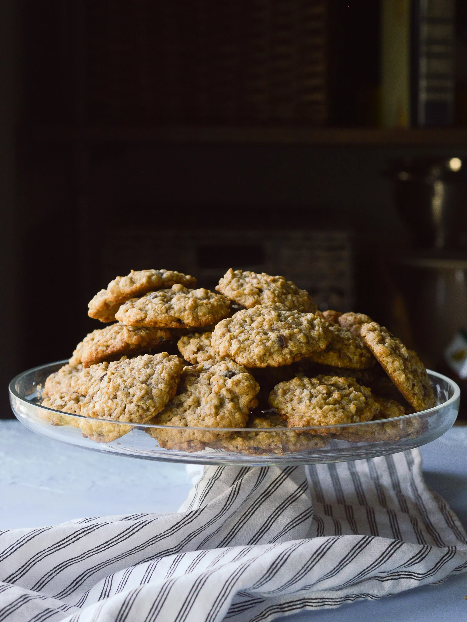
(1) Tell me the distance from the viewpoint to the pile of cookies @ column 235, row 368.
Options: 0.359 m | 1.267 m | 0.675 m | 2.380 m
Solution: 0.675 m
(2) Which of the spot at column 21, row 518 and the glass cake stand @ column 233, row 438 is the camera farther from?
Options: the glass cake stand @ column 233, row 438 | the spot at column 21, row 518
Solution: the spot at column 21, row 518
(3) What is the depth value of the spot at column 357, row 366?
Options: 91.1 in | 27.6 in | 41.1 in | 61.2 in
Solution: 27.6 in
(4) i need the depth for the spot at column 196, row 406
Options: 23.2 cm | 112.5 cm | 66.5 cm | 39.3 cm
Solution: 66.5 cm
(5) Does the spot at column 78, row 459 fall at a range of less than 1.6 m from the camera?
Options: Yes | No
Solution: Yes
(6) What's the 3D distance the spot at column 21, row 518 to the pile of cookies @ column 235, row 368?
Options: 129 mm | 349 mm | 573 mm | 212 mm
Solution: 212 mm
